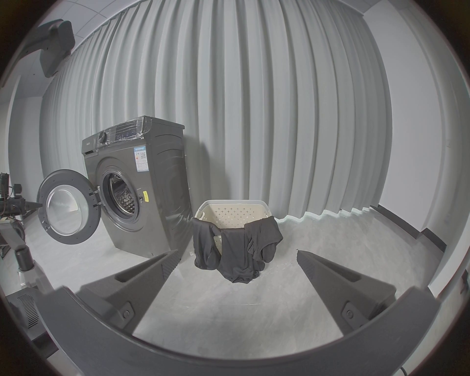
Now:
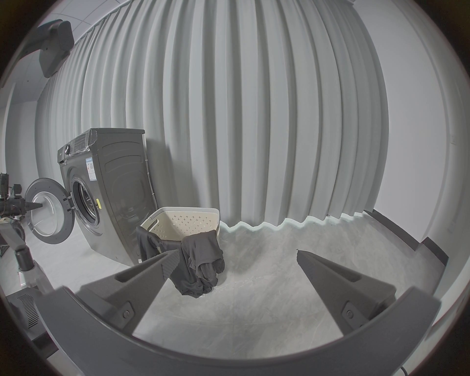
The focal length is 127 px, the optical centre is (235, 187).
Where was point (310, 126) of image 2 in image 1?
[330, 131]
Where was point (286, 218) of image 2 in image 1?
[306, 211]
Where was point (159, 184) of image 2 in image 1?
[192, 180]
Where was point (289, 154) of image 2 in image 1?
[313, 155]
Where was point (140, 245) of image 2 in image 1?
[197, 236]
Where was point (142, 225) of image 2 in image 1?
[196, 217]
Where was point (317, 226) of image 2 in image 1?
[333, 218]
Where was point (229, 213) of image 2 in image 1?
hidden
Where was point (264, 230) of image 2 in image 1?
[289, 222]
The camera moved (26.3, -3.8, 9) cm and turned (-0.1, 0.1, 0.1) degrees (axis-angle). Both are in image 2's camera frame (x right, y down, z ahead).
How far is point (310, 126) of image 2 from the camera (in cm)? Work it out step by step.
In image 1: (330, 131)
Lens distortion: too large to triangulate
Depth by eye ≈ 80.7 cm
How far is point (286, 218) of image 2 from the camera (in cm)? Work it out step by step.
In image 1: (306, 211)
Lens distortion: too large to triangulate
Depth by eye ≈ 115.3 cm
